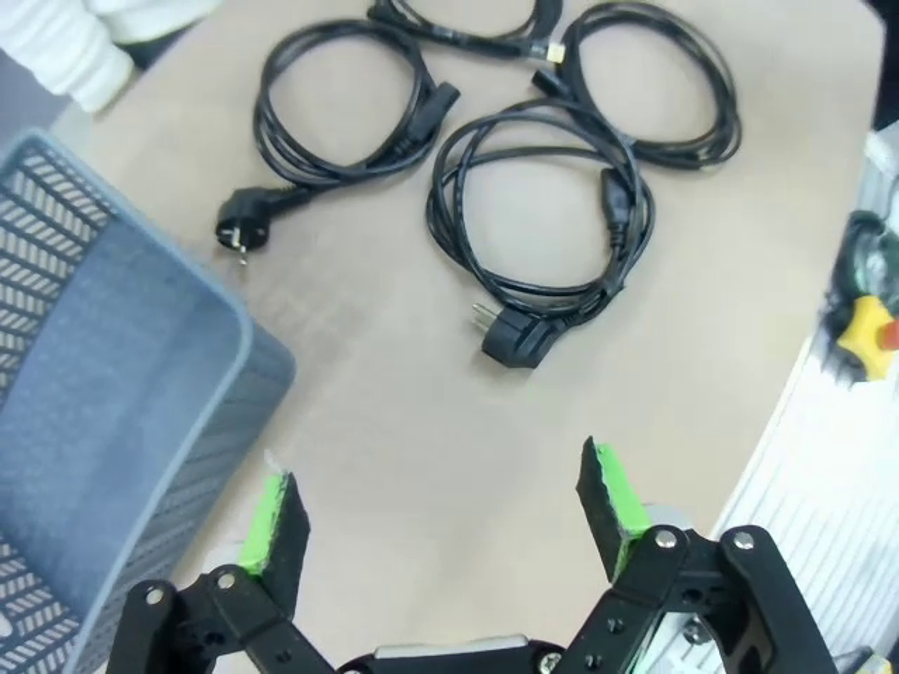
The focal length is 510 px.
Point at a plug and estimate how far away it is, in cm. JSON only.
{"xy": [520, 337], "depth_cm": 30.6}
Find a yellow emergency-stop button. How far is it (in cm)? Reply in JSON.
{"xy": [873, 322], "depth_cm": 46.0}
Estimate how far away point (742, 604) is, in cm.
7.9
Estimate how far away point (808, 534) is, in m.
0.48
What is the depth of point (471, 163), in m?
0.35
